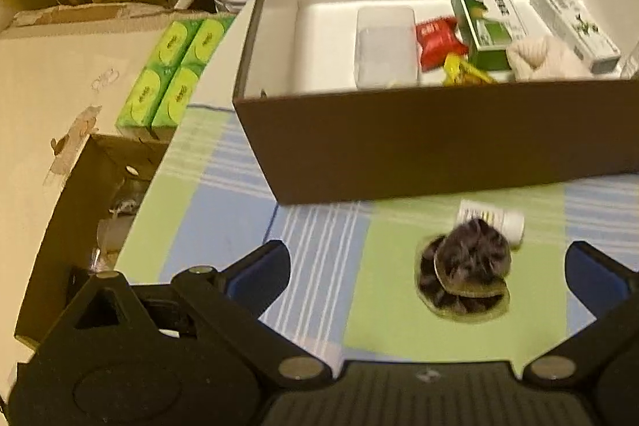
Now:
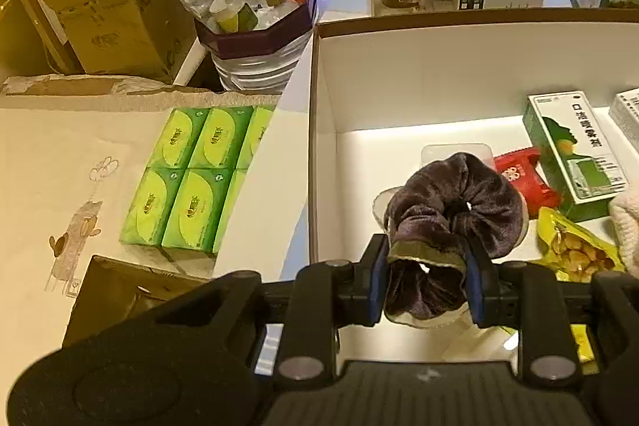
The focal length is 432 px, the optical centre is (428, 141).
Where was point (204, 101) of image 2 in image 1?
[199, 17]
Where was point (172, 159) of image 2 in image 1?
[168, 59]
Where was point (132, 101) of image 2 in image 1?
[134, 23]
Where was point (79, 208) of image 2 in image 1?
[80, 113]
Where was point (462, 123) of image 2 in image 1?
[400, 1]
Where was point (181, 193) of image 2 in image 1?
[173, 84]
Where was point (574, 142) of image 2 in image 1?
[484, 10]
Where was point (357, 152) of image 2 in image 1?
[312, 20]
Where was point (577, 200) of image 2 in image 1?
[479, 47]
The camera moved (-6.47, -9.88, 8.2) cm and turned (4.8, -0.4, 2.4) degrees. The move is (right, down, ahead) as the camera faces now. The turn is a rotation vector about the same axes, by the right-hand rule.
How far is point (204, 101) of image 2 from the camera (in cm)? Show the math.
Match in image 1: (199, 17)
Lens distortion: too large to triangulate
Estimated depth ≈ 77.5 cm
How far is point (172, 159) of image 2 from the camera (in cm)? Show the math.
Match in image 1: (168, 59)
Lens distortion: too large to triangulate
Estimated depth ≈ 57.9 cm
